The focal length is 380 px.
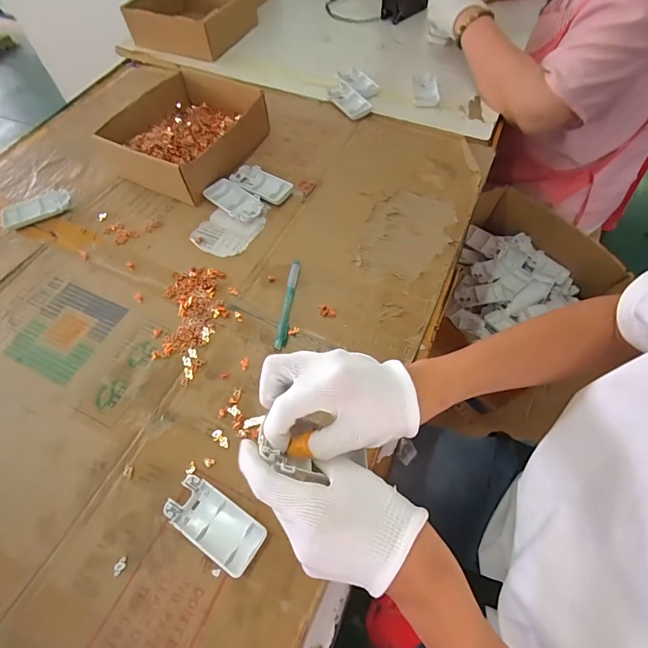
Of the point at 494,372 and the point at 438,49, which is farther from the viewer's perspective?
the point at 438,49

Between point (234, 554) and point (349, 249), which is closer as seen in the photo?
point (234, 554)

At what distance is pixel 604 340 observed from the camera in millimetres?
353

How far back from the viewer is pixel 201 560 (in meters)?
0.348

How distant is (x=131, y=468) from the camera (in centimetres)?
38.4

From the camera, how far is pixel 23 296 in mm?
488

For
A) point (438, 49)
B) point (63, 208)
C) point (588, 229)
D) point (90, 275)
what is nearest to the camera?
point (90, 275)

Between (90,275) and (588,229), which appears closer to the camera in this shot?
(90,275)

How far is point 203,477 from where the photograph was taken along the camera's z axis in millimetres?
382

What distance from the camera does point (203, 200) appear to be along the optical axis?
1.872 feet

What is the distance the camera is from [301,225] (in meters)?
0.540

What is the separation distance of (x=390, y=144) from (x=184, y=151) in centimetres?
32.4

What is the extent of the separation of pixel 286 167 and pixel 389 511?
0.522 metres

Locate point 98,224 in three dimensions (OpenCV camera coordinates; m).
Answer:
(-0.325, -0.143, 0.551)

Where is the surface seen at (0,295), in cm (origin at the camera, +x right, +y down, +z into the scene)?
(-41.6, -3.7, 49.2)

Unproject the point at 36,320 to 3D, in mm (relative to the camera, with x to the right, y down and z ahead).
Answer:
(-353, -4, 471)

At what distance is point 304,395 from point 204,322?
0.233 meters

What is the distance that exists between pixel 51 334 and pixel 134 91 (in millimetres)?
498

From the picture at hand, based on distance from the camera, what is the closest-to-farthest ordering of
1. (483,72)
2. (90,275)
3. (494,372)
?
(494,372) < (90,275) < (483,72)

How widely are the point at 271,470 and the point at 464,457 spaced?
0.354 meters

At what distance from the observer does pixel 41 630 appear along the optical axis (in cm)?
31.7

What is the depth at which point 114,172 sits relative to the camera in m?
0.615

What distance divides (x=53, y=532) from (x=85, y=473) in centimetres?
5.3
